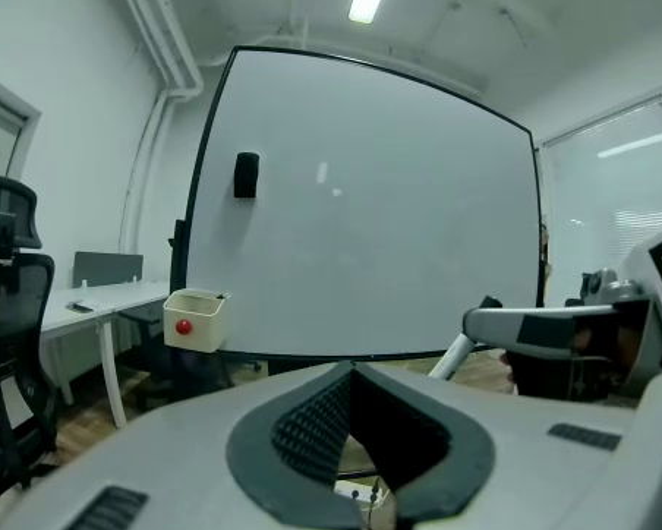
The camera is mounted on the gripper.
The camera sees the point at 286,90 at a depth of 51.0 centimeters.
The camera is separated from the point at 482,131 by 61.0 centimeters.
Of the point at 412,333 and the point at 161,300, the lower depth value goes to the point at 412,333.
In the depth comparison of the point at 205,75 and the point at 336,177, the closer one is the point at 336,177.
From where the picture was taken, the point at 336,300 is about 54.5 centimeters away.
